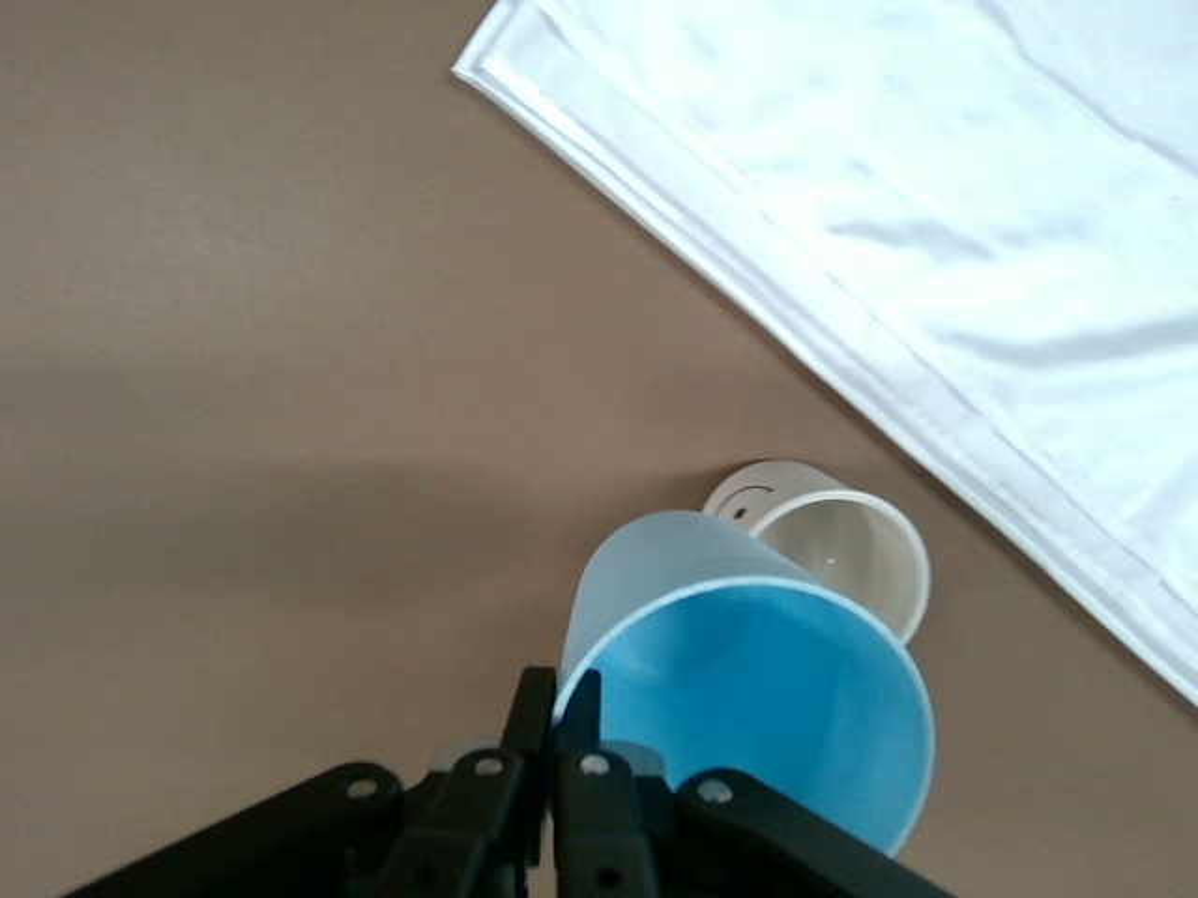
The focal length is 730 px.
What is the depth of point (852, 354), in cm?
37.8
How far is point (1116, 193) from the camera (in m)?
0.375
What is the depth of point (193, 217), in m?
0.338
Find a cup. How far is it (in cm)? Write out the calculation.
Position in the image: (843, 534)
Edge pixels: (740, 470), (926, 593)
Apparent size = sqrt((926 - 740)^2 + (593 - 470)^2) = 223 px
Real size ≈ 10.3 cm
Distance from the camera = focal length * real size / apparent size = 730 * 10.3 / 223 = 33.7 cm
